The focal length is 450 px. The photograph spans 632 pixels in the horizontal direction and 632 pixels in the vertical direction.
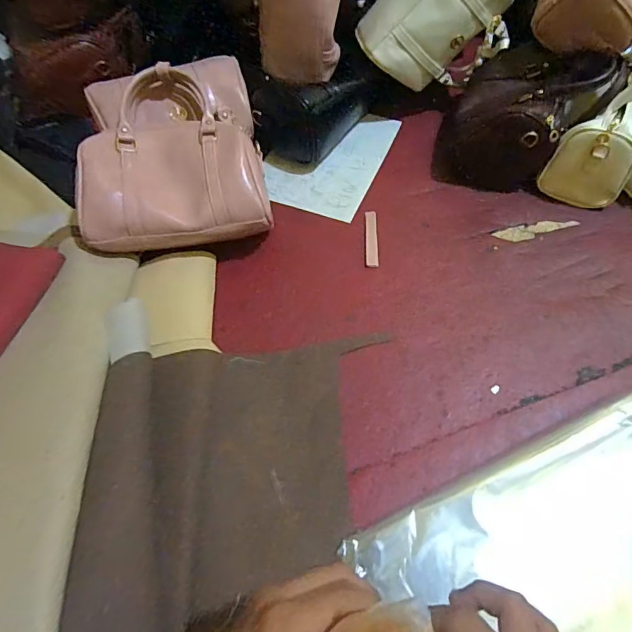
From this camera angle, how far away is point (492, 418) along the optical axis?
0.528m

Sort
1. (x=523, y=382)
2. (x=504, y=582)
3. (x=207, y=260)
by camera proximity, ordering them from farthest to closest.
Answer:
(x=207, y=260) > (x=523, y=382) > (x=504, y=582)

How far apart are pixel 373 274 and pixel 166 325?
274 mm

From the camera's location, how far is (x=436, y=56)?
2.169 ft

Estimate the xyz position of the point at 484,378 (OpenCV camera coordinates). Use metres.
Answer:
(0.211, 0.075, 0.551)

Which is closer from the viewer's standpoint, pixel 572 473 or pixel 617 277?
pixel 572 473

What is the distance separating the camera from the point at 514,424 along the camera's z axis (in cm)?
51.8

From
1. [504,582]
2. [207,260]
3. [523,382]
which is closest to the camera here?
[504,582]

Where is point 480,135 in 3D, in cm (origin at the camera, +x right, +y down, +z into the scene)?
(27.7, -30.4, 69.7)

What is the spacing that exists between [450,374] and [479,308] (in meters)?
0.101

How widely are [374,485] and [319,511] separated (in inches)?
2.50

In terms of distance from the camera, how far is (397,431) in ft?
1.779

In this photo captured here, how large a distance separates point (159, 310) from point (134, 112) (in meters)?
0.296

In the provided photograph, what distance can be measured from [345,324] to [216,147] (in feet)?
0.932

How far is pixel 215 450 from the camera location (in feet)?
1.660

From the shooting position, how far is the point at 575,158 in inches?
23.33

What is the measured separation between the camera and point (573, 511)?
458mm

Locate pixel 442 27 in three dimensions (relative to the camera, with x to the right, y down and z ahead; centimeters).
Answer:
(19.3, -44.3, 62.2)

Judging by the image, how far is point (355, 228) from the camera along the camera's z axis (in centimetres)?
67.4

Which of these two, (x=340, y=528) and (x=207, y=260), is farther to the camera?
(x=207, y=260)

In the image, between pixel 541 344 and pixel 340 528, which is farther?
pixel 541 344

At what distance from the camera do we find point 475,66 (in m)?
0.689

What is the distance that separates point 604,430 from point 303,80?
0.651 metres
